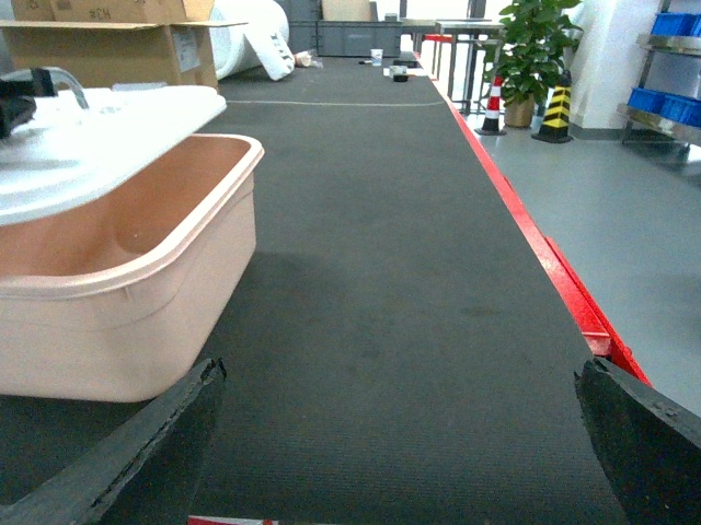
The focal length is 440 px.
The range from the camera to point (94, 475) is 2.6 inches.
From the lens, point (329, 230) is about 25.7 inches away.
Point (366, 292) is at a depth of 20.1 inches.
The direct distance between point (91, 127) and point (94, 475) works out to 15.5 inches.
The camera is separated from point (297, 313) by 18.7 inches.
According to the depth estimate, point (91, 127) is 14.8 inches from the camera.
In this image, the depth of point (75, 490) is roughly 2.5 inches.
